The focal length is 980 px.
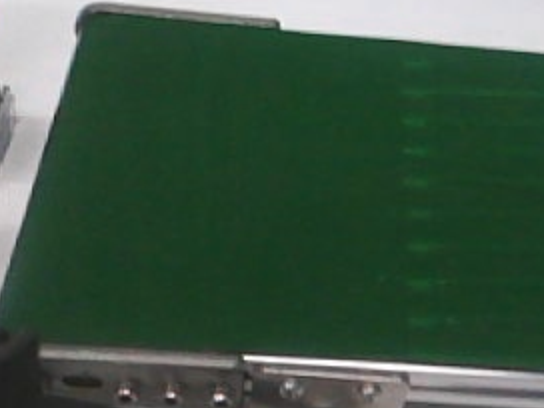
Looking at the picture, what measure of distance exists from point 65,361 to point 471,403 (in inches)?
4.99

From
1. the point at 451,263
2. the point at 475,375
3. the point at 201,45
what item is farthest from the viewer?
the point at 201,45

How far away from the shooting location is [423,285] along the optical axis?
0.329 m

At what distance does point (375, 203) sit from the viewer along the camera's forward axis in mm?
350

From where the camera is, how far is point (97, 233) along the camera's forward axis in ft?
1.114

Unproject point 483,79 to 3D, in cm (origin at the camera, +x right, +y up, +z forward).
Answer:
(8.5, 5.0, 39.0)

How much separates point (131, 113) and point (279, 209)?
70mm

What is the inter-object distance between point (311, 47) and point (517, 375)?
160mm

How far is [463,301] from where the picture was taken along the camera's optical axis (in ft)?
1.064

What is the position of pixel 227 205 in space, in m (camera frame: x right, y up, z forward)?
(-0.015, 0.000, 0.348)

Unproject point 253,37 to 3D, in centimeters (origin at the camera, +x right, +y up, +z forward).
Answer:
(-0.8, 6.7, 39.9)

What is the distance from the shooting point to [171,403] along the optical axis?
315 mm

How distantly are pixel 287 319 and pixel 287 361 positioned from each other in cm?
1.5

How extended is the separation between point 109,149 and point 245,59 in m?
0.067

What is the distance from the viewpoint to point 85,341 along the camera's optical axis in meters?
0.313

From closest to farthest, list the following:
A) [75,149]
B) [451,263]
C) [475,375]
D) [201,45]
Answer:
[475,375] < [451,263] < [75,149] < [201,45]

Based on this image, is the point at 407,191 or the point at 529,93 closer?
the point at 407,191

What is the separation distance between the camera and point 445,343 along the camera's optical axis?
31.5cm

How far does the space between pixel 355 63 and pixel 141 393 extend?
157 millimetres

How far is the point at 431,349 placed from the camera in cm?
31.3

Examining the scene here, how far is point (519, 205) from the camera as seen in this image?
13.80 inches

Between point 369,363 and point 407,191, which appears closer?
point 369,363
